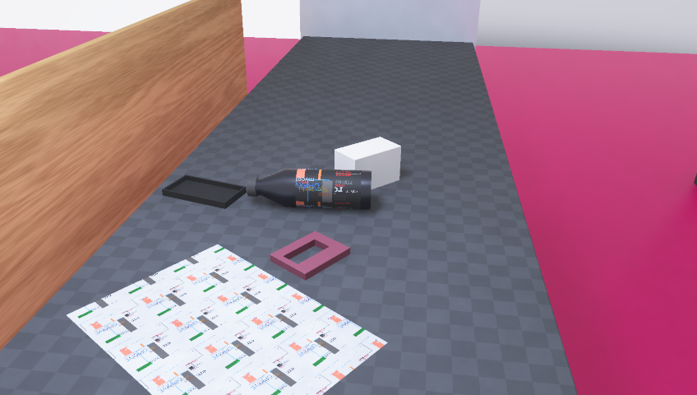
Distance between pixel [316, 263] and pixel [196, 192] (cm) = 29.8
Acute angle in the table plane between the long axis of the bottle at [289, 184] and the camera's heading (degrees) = 88
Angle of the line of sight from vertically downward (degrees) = 63
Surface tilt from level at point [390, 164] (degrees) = 90
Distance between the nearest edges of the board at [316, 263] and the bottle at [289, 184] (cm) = 6.7
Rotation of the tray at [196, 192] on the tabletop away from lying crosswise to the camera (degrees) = 22
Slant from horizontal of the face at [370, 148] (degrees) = 0
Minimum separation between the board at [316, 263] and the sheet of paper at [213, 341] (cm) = 2.1
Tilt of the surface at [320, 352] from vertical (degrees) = 90
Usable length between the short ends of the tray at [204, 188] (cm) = 11.1
